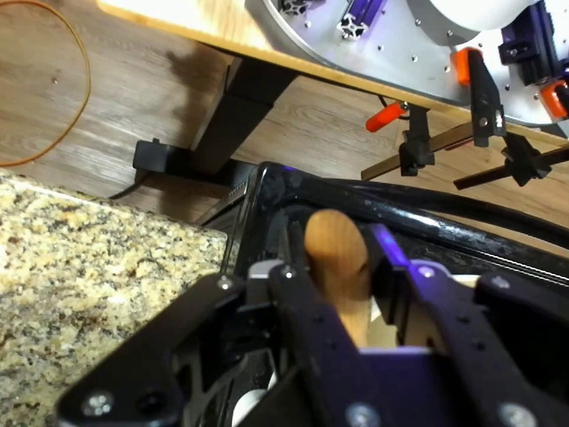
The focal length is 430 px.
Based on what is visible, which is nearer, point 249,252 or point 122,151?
point 249,252

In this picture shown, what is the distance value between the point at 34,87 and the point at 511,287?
4.292 feet

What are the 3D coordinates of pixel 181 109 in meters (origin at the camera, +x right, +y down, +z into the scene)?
(-0.305, -0.308, 1.269)

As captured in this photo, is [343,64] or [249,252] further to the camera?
[343,64]

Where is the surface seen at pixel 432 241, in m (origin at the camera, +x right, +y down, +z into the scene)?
(0.137, 0.026, 0.416)

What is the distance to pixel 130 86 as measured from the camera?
4.034 feet

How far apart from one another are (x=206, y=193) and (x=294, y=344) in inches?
46.49

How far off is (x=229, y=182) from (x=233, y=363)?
1107mm

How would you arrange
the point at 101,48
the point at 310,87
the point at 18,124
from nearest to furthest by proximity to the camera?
the point at 18,124 → the point at 101,48 → the point at 310,87

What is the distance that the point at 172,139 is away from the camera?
124.6 cm

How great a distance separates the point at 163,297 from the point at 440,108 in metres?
0.35

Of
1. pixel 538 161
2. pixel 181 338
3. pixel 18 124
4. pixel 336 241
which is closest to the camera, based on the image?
pixel 181 338

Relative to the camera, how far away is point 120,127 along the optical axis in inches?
47.38

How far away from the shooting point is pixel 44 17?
1171 mm

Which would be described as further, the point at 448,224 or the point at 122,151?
the point at 122,151

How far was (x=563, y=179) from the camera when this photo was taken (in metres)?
1.71

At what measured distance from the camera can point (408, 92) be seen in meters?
0.46

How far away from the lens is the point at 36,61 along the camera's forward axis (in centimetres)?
115.0

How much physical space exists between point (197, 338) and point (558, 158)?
590mm

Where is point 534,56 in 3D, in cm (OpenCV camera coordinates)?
(26.9, -16.9, 48.7)

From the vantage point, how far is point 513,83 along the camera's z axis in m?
0.50

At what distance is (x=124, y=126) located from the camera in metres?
1.21

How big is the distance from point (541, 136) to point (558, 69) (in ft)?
0.24
